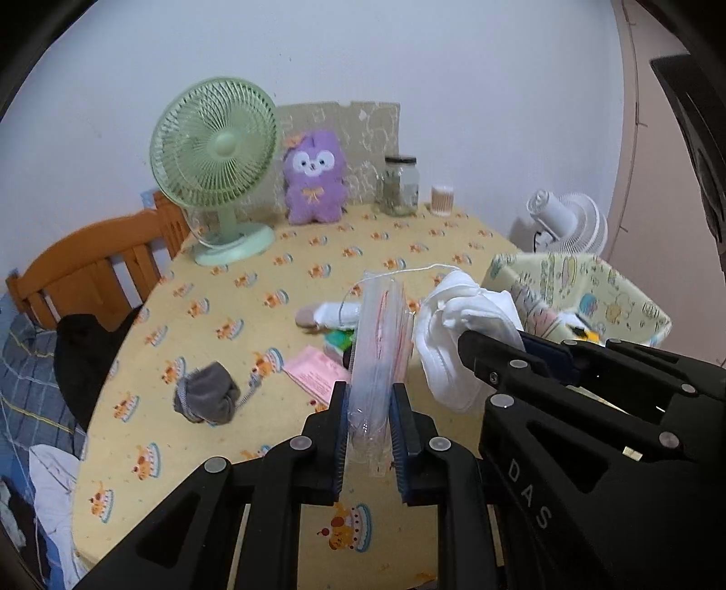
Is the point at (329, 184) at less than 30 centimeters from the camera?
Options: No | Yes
No

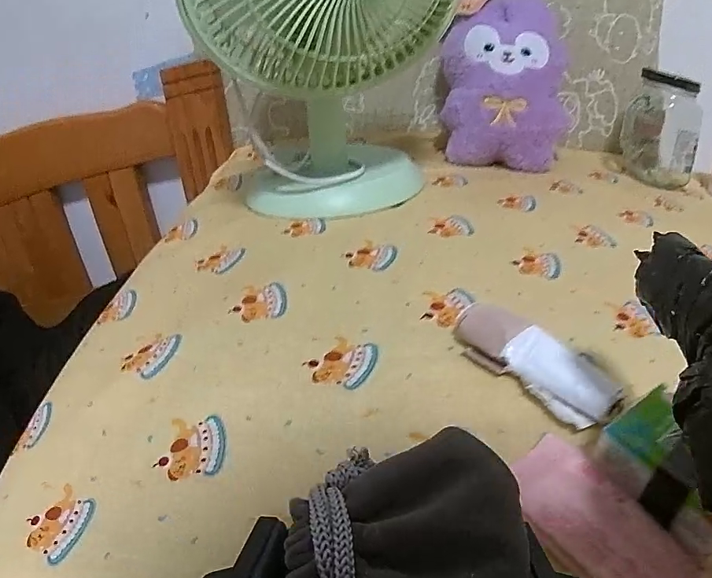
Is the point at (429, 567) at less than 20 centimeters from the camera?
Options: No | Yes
Yes

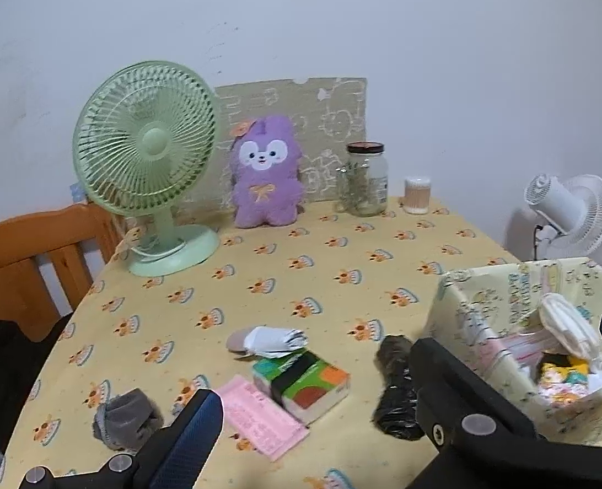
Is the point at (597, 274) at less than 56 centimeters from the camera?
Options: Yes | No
Yes

